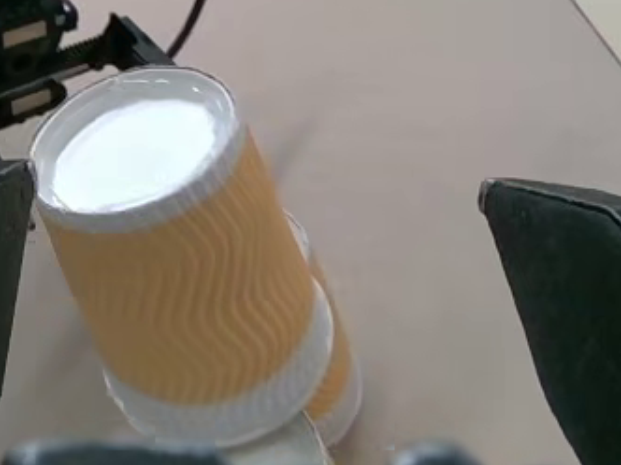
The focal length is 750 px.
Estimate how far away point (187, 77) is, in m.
0.213
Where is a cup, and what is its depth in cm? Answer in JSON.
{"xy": [204, 309], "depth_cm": 19.3}
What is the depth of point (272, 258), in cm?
20.1
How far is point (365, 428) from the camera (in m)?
0.281
